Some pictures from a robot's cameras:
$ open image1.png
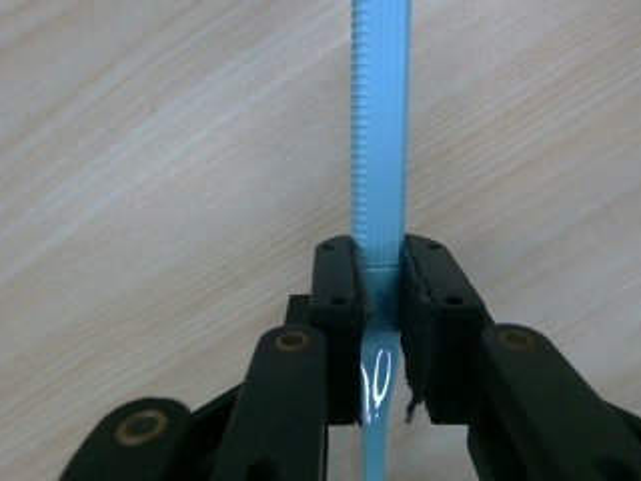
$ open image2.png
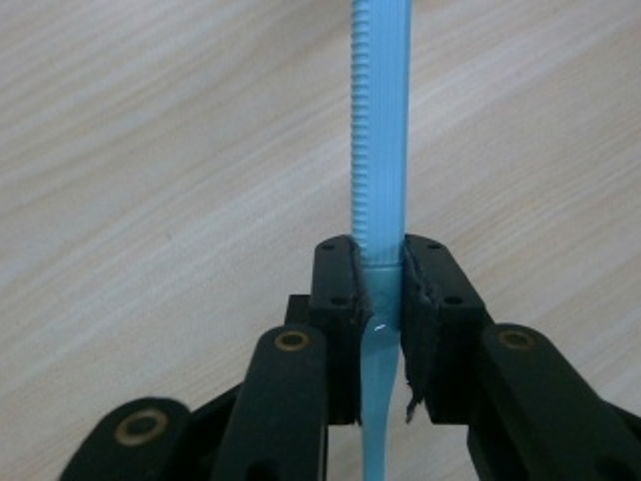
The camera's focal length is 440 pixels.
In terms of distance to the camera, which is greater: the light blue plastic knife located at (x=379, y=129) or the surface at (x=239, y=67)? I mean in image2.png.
The surface at (x=239, y=67) is more distant.
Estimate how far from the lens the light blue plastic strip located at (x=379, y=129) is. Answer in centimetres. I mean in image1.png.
Somewhere near 7.7 cm.
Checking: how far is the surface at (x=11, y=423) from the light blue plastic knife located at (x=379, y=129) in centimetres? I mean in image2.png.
I get 16.7 cm.
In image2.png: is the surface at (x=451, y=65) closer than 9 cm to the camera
No
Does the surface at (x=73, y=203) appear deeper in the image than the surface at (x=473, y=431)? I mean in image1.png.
Yes
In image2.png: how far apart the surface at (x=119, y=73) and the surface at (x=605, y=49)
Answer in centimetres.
It comes to 19.5 cm.
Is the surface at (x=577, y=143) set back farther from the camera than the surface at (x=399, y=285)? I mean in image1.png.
Yes
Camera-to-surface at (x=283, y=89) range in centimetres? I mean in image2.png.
The camera is 17.2 cm from the surface at (x=283, y=89).
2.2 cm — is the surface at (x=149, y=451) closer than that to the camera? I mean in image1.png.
No
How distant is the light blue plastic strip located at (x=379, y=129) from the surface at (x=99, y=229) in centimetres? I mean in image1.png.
About 10.3 cm.
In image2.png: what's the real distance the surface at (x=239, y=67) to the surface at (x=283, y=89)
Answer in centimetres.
My estimate is 2.0 cm.
